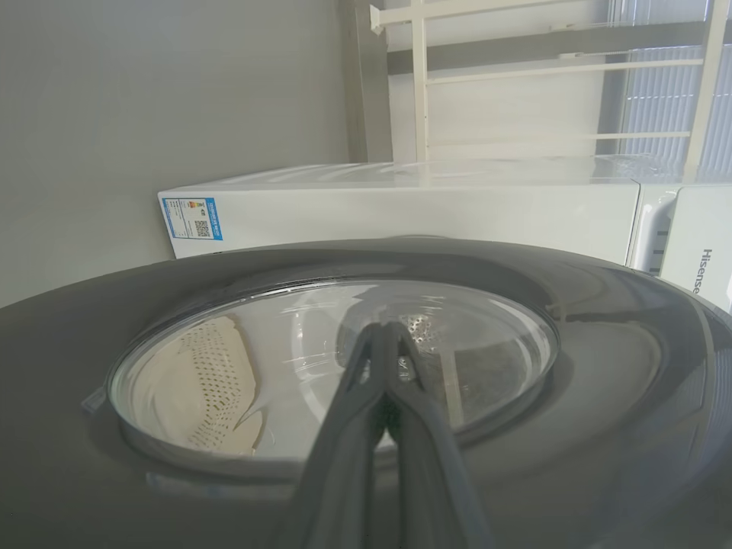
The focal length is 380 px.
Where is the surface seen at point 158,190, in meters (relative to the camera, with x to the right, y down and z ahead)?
(-0.319, -0.131, 0.593)

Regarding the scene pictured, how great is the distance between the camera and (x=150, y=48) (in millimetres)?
556

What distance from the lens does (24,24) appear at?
418 millimetres

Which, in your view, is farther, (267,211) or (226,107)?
(226,107)

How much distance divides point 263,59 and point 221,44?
0.371 ft

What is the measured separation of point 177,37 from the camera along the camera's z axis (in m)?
0.594

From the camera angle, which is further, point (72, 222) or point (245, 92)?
point (245, 92)

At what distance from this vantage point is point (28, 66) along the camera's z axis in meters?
0.428

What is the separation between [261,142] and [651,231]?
0.700m

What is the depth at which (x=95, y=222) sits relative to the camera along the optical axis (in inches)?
20.24

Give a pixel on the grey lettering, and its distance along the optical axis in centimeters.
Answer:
[706, 271], 35.1 centimeters

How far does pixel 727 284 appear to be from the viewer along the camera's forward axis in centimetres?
34.9

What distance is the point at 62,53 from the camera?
0.457 meters

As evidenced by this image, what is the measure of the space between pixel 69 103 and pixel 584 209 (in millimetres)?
624

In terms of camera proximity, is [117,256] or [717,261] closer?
[717,261]

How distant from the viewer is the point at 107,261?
531 mm

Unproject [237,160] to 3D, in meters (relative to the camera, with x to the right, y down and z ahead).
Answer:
(-0.246, -0.221, 0.733)

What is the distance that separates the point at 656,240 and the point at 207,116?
695mm
